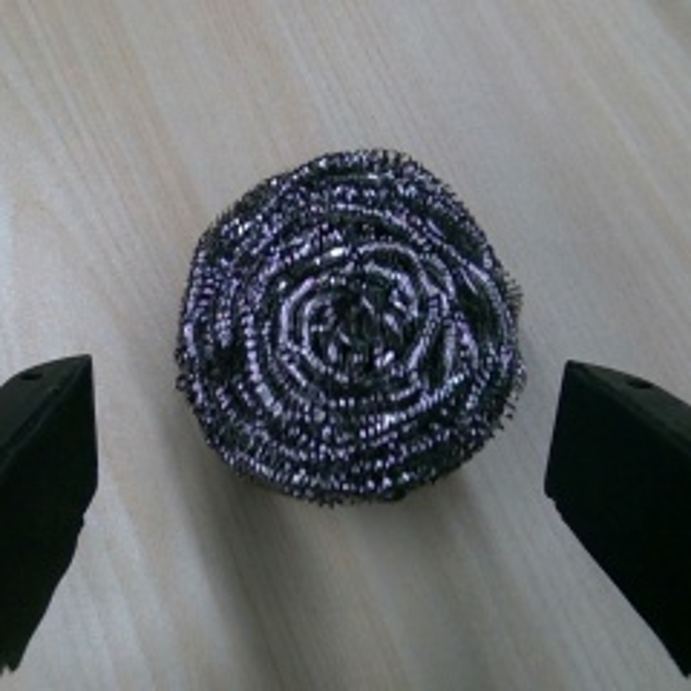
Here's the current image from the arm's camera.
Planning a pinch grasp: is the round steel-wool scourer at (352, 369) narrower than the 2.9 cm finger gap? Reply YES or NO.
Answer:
NO
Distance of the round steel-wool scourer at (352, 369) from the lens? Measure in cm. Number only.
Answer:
9.6
